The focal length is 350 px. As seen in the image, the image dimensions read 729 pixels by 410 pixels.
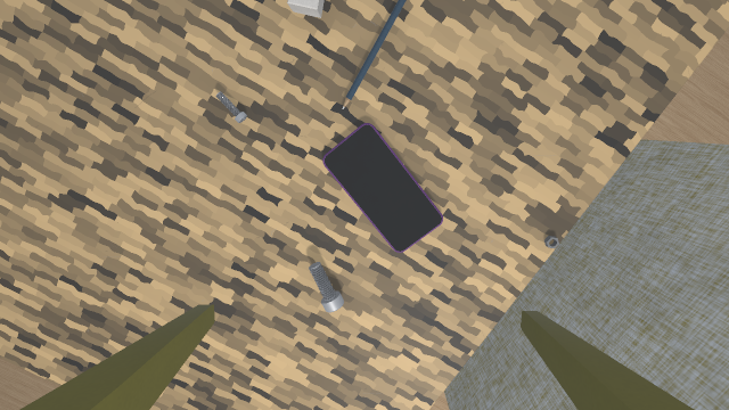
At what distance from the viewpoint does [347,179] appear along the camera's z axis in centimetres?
38.7

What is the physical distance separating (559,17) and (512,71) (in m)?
0.07

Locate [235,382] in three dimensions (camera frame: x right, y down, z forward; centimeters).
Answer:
(-16.9, 23.2, 45.9)

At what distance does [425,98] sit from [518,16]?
0.12m

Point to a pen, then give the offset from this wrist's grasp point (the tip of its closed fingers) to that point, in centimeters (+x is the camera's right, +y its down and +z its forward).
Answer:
[374, 51], offset (0.9, -19.0, 25.2)

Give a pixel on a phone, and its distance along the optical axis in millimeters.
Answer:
[383,188], 389 millimeters

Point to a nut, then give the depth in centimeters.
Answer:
[554,244], 40.7 centimeters

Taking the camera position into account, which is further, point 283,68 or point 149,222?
point 149,222

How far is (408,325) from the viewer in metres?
0.44

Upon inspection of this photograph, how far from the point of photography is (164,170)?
396 millimetres

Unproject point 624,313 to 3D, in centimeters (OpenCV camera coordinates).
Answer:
(46.4, 19.4, 62.4)

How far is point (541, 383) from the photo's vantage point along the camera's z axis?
2.309 feet

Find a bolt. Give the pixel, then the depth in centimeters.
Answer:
(326, 288), 40.7 centimeters

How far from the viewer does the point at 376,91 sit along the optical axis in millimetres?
374

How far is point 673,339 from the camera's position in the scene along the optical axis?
1.744ft

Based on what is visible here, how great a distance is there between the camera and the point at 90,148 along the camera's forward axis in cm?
39.1

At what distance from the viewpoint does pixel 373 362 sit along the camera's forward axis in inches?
17.70

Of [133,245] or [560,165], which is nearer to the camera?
[560,165]

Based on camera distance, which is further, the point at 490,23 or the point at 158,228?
the point at 158,228

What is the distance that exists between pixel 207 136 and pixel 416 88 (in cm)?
23.4

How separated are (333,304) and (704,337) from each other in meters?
0.53
